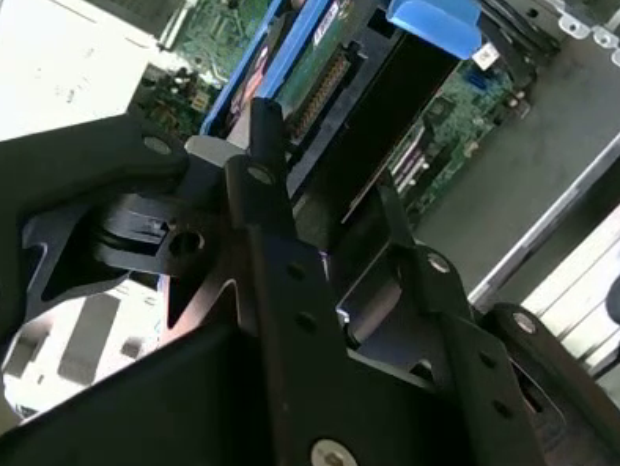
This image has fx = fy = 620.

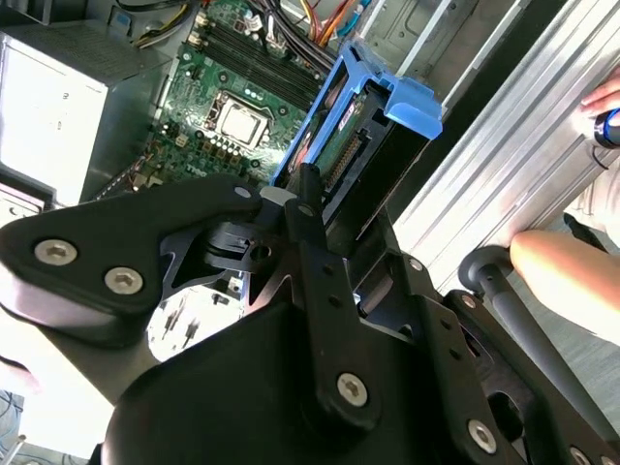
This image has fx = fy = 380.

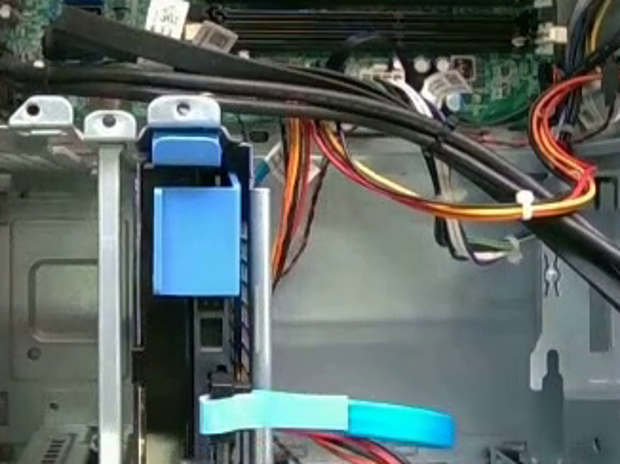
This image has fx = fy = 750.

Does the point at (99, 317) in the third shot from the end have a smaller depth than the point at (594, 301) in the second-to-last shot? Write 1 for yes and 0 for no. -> 0
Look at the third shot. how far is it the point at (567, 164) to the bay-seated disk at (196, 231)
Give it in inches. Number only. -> 6.7
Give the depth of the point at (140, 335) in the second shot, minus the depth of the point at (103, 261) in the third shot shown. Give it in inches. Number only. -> -4.3
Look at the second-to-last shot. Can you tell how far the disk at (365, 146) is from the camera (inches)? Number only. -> 5.2
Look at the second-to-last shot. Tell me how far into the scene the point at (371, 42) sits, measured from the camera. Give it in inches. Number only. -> 16.2
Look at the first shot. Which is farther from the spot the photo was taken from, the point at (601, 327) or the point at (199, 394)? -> point at (601, 327)
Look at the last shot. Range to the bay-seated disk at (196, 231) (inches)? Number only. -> 7.0
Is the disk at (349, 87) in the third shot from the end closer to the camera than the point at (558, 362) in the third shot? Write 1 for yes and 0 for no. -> 1
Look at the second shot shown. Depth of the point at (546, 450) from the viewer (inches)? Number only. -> 3.2
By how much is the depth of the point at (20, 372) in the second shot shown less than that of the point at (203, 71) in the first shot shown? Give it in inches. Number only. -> 15.1
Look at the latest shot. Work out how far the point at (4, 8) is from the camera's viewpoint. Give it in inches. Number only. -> 11.5
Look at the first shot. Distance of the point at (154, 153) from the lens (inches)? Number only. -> 4.1
